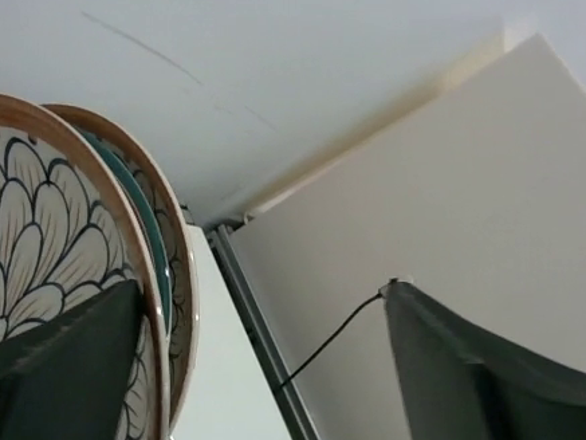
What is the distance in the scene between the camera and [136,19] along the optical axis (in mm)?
471

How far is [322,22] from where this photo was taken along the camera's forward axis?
1.967 feet

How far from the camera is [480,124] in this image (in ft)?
2.693

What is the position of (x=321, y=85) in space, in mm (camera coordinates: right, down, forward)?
(38, -183, 719)

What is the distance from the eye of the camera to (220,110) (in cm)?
66.1

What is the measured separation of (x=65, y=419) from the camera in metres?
0.100

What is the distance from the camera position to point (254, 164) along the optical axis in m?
0.837

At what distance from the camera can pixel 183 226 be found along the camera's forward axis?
22.7cm

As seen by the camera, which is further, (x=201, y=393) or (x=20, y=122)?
(x=201, y=393)

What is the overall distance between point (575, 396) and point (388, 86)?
2.582 ft

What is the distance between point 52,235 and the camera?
0.183 metres

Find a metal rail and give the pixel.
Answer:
(279,391)

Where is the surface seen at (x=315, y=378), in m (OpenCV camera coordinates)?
(0.037, 0.263, 0.865)

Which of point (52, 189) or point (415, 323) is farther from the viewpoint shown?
point (52, 189)

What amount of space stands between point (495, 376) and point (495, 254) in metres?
0.754

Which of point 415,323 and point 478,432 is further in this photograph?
point 415,323

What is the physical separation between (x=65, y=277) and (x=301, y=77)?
1.787 feet

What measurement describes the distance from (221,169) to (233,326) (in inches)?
9.88
